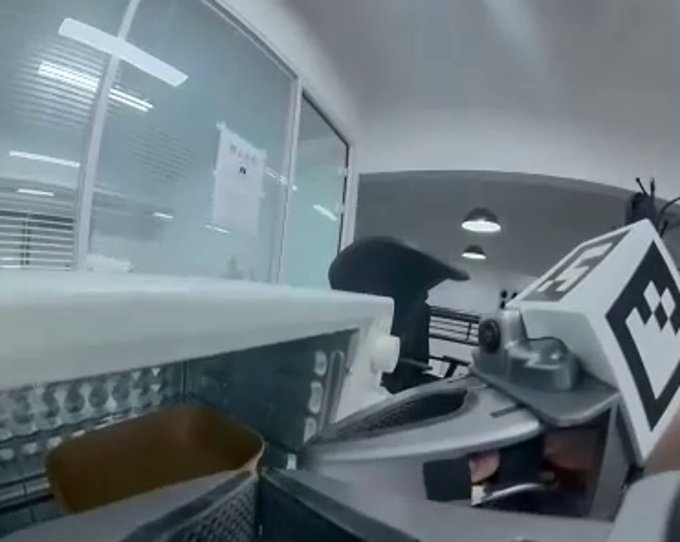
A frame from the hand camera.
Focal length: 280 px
1. Pixel column 330, row 205 closer than 4000 mm to the lens?
yes
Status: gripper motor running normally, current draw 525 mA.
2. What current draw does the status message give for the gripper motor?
The gripper motor's current draw is 525 mA.
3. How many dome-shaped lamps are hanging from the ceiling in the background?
There are two dome-shaped hanging lamps.
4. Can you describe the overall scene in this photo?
A grey gripper with a patterned marker block is next to a white appliance that has a brownish container inside it. Behind them are a dark office chair and a glass partition with a sheet of paper on it. The room looks like an office, with lights overhead.
5. Between pixel column 219, row 249 and pixel column 176, row 160, how far is it? Reply in plain English.
approx 423 mm
6. Need the closer of pixel column 10, row 473 and pixel column 26, row 207 to the camera. Reply in plain English.
Pixel column 10, row 473 is closer to the camera.
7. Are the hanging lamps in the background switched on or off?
The hanging lamps are switched on.
8. Pixel column 219, row 249 and the tan food container @ column 158, row 456: which one is nearer to the camera? Reply in plain English.
It's the tan food container @ column 158, row 456.
